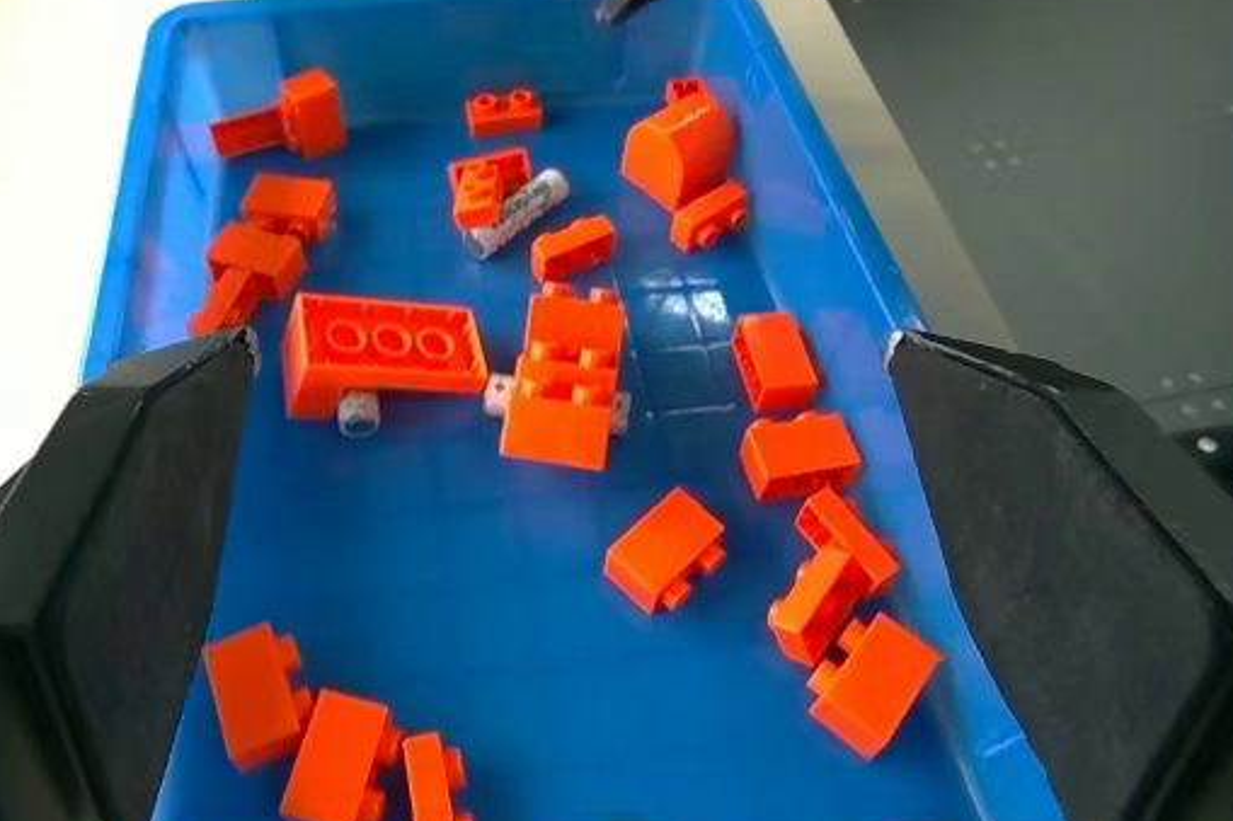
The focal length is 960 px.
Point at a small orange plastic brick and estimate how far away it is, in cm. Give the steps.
Position in the image: (352, 737)
Edge pixels: (299, 751), (375, 774)
Size in the image = sqrt((375 - 299)**2 + (774 - 751)**2) = 79 px
True size ~ 1.9 cm
Depth = focal length * true size / size in the image = 960 * 1.9 / 79 = 23.1 cm
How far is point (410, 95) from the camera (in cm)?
39.9
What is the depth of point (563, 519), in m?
0.286
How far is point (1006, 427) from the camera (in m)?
0.079
